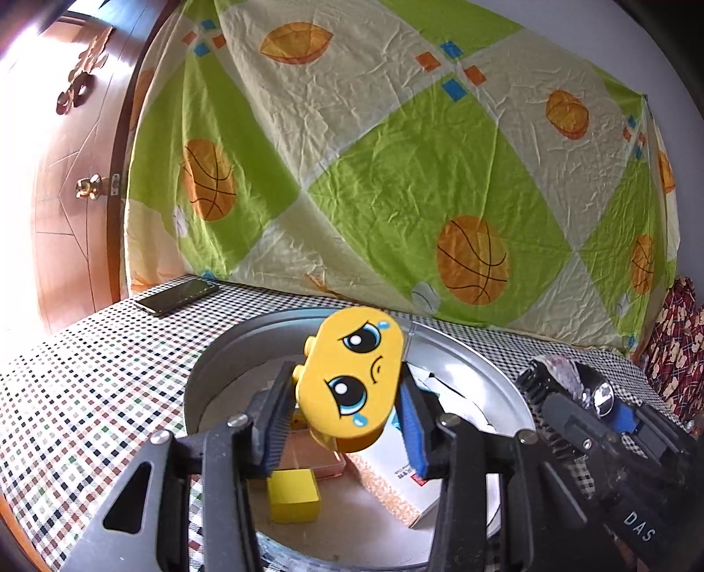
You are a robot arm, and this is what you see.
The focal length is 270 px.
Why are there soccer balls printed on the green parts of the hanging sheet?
The orange balls printed on the green parts are basketballs, not soccer balls.
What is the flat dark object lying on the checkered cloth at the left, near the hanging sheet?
A phone
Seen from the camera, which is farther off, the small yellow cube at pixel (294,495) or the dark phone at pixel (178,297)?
The dark phone.
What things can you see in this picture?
A gripper holding a yellow object with a sad face, a round metal tray with a yellow block and a white box in it, a phone, a checkered cloth, a patterned sheet and a wooden door.
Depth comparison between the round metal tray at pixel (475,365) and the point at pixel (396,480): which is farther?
I think the round metal tray.
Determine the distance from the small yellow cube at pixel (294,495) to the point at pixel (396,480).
Roughly 6 centimeters.
